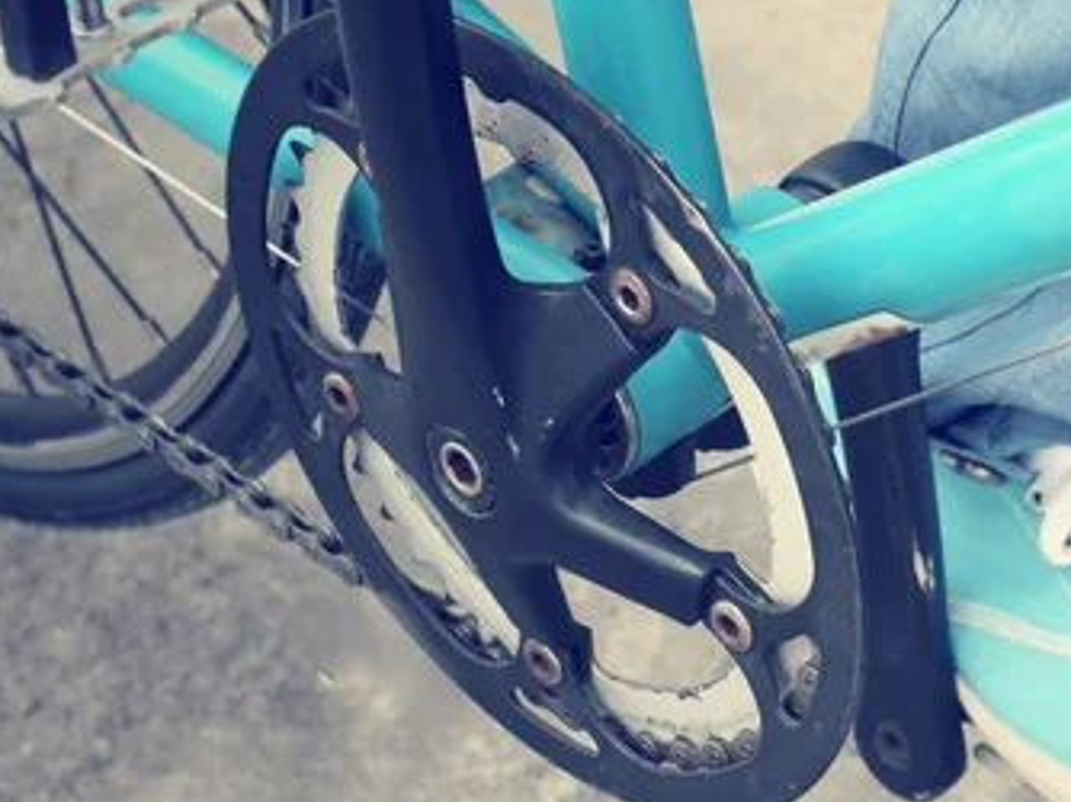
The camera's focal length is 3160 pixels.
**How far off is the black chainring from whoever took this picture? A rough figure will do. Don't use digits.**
seventy-five centimetres

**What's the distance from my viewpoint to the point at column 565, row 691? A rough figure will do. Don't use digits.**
seventy-nine centimetres

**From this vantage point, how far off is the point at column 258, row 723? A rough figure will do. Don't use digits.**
ninety-seven centimetres

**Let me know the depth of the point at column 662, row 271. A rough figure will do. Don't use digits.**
seventy centimetres

